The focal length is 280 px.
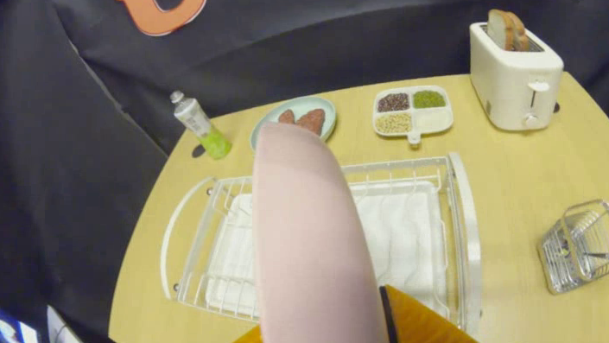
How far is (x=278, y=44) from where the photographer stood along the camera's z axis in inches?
25.35

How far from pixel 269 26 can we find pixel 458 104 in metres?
0.496

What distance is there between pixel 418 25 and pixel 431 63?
4.99 inches

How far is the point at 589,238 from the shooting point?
0.187 meters

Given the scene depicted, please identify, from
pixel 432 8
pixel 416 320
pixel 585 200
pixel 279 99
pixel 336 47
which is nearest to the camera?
pixel 416 320

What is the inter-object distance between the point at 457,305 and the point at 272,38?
736mm

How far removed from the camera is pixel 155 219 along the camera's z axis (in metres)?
0.679

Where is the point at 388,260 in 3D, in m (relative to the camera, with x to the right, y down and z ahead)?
(0.110, 0.139, 0.347)

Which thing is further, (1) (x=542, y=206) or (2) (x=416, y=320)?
(1) (x=542, y=206)

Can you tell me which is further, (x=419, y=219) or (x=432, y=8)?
(x=432, y=8)

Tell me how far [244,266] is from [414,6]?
0.712m

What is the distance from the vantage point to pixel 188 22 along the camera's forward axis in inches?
23.51

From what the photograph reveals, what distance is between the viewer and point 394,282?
1.060 feet

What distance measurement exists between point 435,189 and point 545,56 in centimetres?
32.2

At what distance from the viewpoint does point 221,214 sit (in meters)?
0.552

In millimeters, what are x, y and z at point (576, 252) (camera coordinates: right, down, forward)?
(297, 104, 183)

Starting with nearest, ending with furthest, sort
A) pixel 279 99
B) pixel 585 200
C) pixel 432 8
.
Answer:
pixel 585 200 → pixel 432 8 → pixel 279 99

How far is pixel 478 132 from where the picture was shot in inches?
17.12

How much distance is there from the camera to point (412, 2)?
0.487 meters

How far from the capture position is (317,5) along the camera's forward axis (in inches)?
21.35

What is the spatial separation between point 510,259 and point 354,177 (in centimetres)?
29.3

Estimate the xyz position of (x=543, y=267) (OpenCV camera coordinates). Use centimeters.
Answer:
(30.3, 14.4, 23.9)
